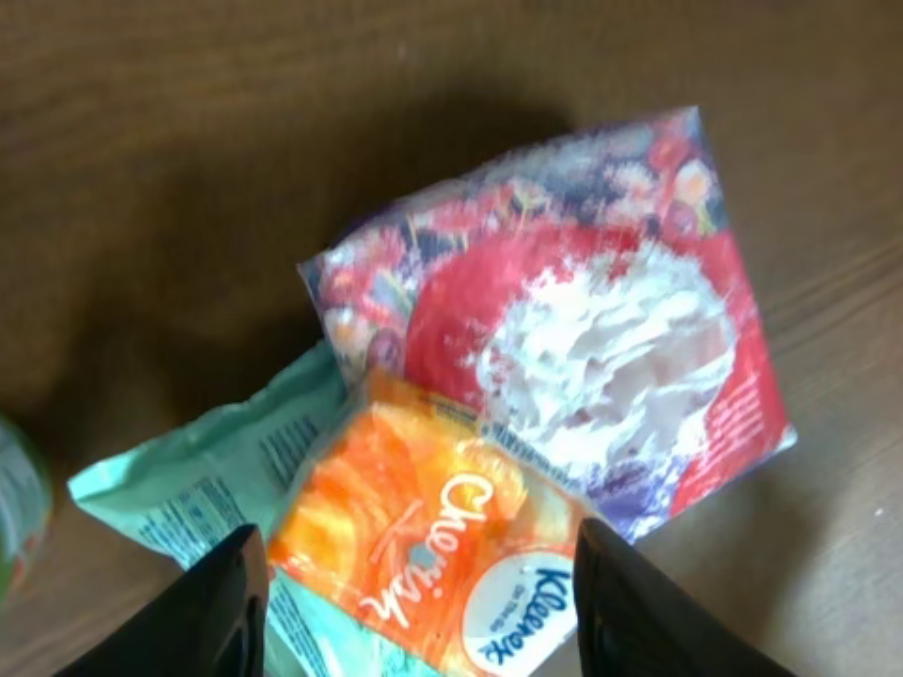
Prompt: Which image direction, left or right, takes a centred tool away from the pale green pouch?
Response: Right

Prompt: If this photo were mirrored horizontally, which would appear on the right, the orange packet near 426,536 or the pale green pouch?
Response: The pale green pouch

